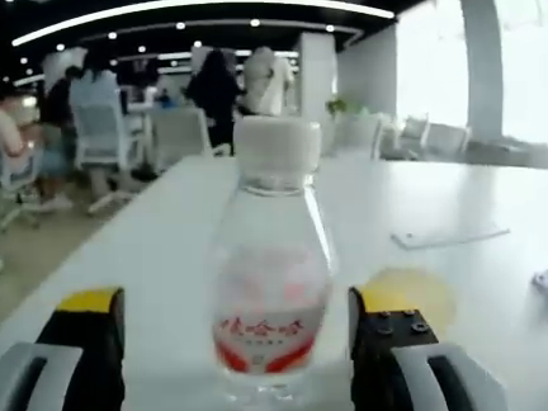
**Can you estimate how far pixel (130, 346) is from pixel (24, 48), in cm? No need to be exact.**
559 centimeters

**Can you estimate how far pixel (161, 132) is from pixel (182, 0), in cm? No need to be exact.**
243 centimeters

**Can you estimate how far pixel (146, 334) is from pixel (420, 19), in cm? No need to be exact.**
446 centimeters

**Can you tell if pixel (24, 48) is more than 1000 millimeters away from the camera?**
Yes

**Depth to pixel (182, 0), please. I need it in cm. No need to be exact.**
287 centimeters

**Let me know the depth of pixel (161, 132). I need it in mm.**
2137 millimeters

